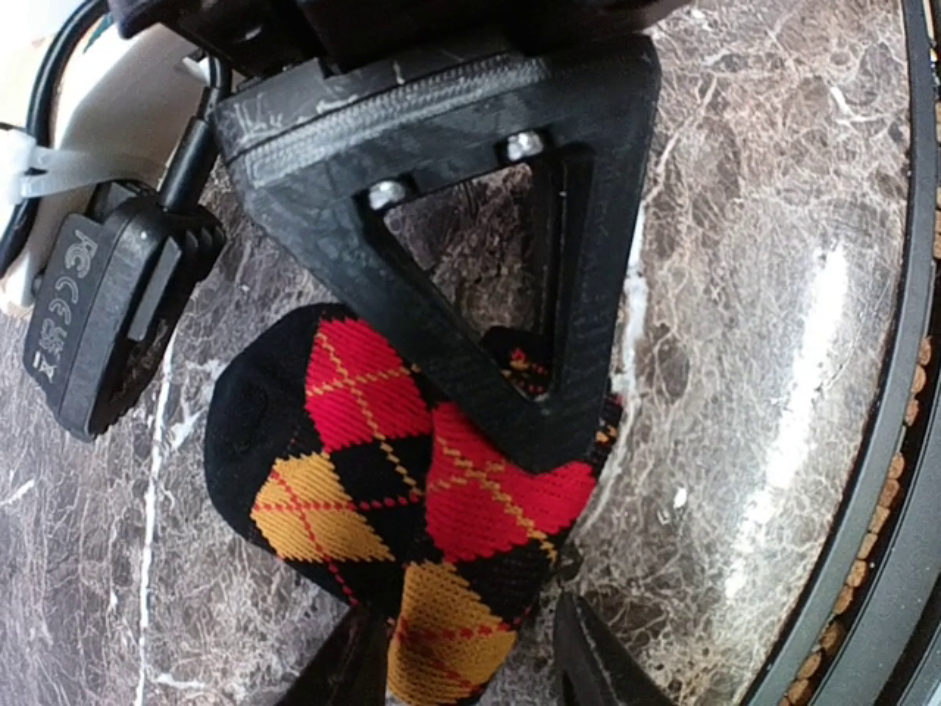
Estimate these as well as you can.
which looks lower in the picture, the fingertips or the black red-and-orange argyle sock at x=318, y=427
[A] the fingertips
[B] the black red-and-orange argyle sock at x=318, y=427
A
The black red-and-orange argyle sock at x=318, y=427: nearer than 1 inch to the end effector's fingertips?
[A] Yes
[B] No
B
